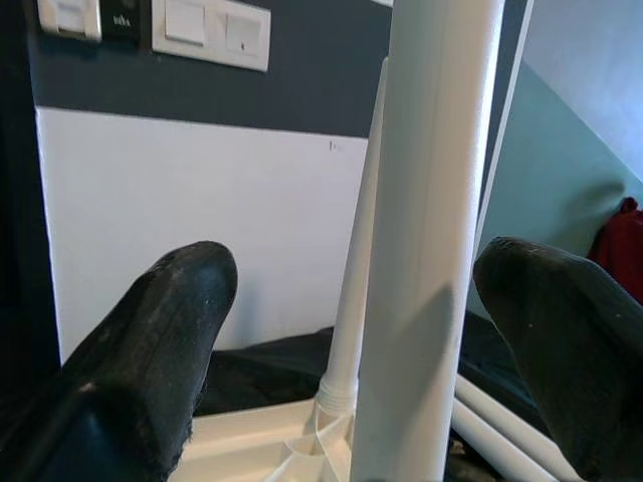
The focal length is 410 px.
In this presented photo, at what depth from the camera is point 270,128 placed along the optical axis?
1.975 feet

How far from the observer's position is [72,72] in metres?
0.455

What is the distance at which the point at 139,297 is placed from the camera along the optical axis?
0.068 metres

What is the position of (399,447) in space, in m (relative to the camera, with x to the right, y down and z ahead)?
(0.020, 0.057, 0.113)

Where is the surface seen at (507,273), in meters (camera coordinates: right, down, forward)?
(0.040, 0.007, 0.090)

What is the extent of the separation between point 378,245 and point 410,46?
54 mm

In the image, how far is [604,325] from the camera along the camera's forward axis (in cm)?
6.3

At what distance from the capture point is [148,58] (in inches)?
19.32

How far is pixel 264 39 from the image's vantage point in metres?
0.553

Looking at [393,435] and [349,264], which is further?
[349,264]

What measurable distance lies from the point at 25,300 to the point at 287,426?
14.01 inches

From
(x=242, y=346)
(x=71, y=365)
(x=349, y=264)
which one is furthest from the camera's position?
(x=242, y=346)

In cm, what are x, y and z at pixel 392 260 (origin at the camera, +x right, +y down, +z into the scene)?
(1.7, 0.5, 10.7)

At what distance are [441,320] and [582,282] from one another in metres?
0.040

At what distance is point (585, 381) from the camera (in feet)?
0.217

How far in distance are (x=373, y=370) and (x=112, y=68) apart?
508 mm

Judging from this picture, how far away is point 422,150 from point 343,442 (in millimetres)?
370

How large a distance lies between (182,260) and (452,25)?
0.291ft

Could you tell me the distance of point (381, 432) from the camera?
114mm

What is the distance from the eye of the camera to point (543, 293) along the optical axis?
0.077 meters

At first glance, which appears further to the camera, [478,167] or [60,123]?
[60,123]

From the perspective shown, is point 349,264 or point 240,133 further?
point 240,133

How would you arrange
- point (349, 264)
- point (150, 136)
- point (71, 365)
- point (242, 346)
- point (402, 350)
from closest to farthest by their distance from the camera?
point (71, 365)
point (402, 350)
point (349, 264)
point (150, 136)
point (242, 346)
